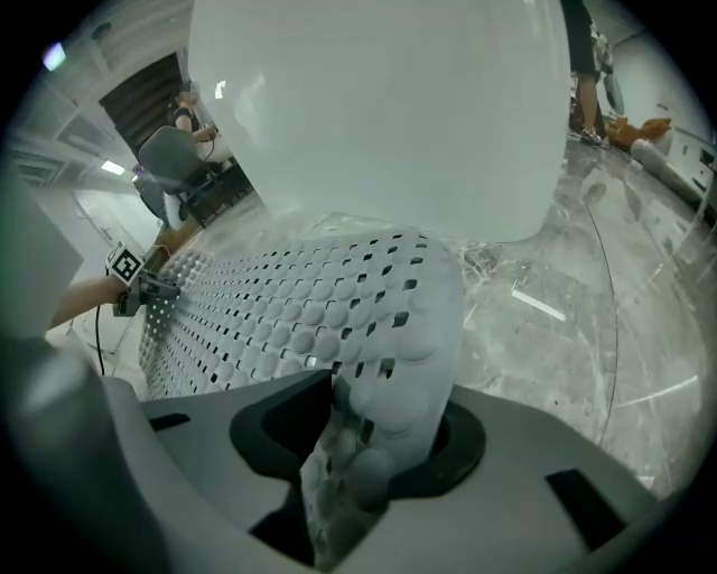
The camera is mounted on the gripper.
Input: Measure how much further back the spot at (x=368, y=225) is relative to the spot at (x=285, y=366).
Output: 11.0 cm.
Input: Distance of the spot at (x=483, y=231) from the lens?
Output: 13.5 cm.
Input: the depth at the spot at (x=485, y=372)?
Output: 8.7 cm.
Input: Which is more close to camera, the spot at (x=326, y=281) or the spot at (x=285, y=213)?
Output: The spot at (x=326, y=281).
Input: Quick one: depth of the spot at (x=297, y=228)?
Output: 29.9 cm.
